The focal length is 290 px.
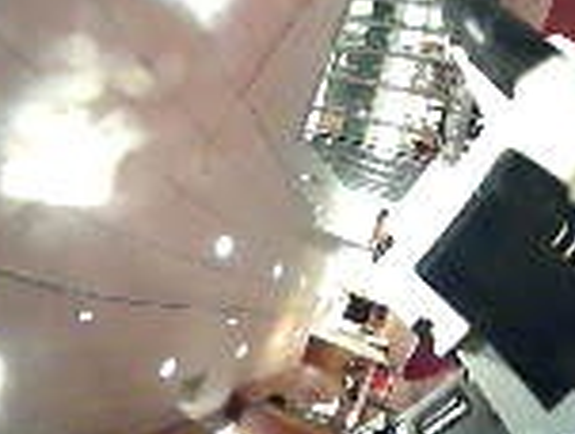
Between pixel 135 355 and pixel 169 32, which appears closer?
pixel 169 32

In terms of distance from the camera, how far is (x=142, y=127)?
82.94 inches

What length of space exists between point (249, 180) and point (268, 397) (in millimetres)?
4544

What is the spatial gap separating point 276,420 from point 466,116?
237.01 inches

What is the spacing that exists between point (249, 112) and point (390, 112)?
294.4 centimetres

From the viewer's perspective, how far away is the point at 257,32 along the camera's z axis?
269.3cm

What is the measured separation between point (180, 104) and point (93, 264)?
5.018ft

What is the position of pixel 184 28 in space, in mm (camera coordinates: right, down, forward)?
(-881, -1509, 2001)

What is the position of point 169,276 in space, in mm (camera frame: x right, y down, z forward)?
(-1238, 644, 2978)

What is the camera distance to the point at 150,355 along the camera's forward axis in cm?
307.3

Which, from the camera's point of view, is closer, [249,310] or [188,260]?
[188,260]

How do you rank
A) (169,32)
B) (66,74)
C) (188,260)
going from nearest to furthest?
(66,74) < (169,32) < (188,260)

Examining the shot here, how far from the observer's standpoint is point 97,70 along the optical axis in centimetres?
159.7

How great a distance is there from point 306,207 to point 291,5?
331.7cm

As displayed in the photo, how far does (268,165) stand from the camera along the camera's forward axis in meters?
3.866

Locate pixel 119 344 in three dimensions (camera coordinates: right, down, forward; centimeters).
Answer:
(-167.3, 132.4, 262.3)

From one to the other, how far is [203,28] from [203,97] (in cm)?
62.6

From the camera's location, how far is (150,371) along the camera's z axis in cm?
312.8

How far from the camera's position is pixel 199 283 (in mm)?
3465

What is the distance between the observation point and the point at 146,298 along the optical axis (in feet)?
9.158

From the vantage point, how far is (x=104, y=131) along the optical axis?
1847mm

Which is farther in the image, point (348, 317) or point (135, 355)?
point (348, 317)

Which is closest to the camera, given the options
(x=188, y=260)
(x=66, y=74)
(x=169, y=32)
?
(x=66, y=74)
